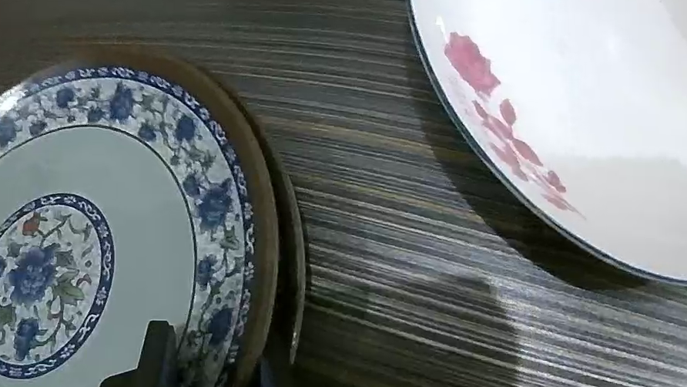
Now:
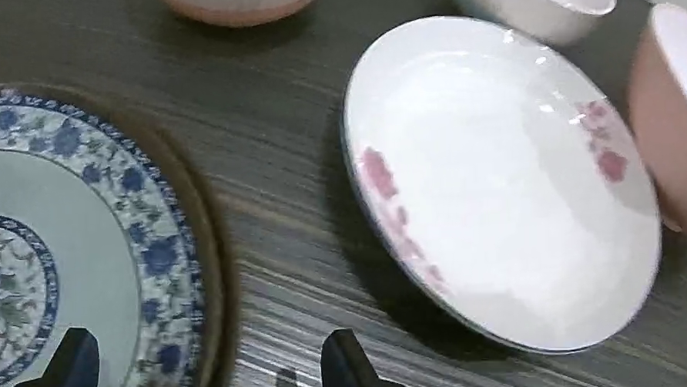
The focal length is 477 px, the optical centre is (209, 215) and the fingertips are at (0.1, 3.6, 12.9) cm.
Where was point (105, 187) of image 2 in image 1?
[160, 143]
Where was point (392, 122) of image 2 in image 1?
out of view
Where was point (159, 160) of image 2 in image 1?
[208, 101]
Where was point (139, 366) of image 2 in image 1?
[190, 338]
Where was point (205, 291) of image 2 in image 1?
[257, 238]
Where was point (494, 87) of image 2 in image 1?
out of view
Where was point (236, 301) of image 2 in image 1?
[297, 248]
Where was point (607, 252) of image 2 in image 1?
out of view
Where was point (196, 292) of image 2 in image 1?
[249, 241]
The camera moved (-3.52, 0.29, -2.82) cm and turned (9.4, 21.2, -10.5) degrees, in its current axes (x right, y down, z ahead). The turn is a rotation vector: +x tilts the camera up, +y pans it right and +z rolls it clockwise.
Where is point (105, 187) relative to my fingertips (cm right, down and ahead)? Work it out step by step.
Match in image 1: (160, 143)
Lens distortion: small
Corrected for the turn = (160, 143) rotated by (-9.4, -21.2, 10.5) degrees = (-23, 193)
Shift in x = -23 - 105 = -128 px
Pixels from centre = -23 - 209 = -232 px
Depth = (focal length · move right - pixels from centre · move ahead) / shift = (477 · (-3.52) - (-232) · (-2.82)) / (-128) = (-1679.04 - 654.24) / (-128) = -2333.28 / (-128) = 18.2 cm
Right of the camera = (x - centre x) · depth / focal length = (105 - 209) · 18.2 / 477 = -4.0 cm
Down from the camera = (y - centre y) · depth / focal length = (187 - 215) · 18.2 / 477 = -1.1 cm
From the fingertips = (right, down, depth) - fingertips = (-4.0, -1.1, 18.2) - (0.1, 3.6, 12.9) = (-4.1, -4.7, 5.3) cm
Between the fingers? no
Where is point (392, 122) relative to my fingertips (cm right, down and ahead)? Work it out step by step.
Match in image 1: out of view, so can't triangulate
Depth by eye ≈ 20.1 cm
Right of the camera ≈ 8.2 cm
Down from the camera ≈ -4.2 cm
From the fingertips = (right, down, depth) - fingertips = (8.2, -4.2, 20.1) - (0.1, 3.6, 12.9) = (8.1, -7.8, 7.2) cm
Between the fingers? no
